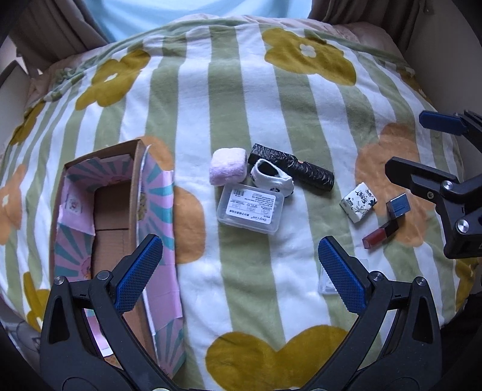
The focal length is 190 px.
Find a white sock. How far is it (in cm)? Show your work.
Pixel: (273, 179)
Endpoints: (252, 167), (291, 193)
Size in the image = sqrt((291 - 252)**2 + (193 - 167)**2) = 47 px
True size ~ 7.0 cm
Depth = focal length * true size / size in the image = 190 * 7.0 / 47 = 28.3 cm
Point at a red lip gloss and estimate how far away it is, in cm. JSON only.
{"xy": [380, 235], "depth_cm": 24.1}
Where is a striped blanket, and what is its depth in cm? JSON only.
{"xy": [256, 99], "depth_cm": 33.2}
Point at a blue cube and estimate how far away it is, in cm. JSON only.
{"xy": [398, 204], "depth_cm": 24.0}
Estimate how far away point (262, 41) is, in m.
0.390
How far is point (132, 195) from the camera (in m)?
0.177
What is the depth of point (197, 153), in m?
0.313
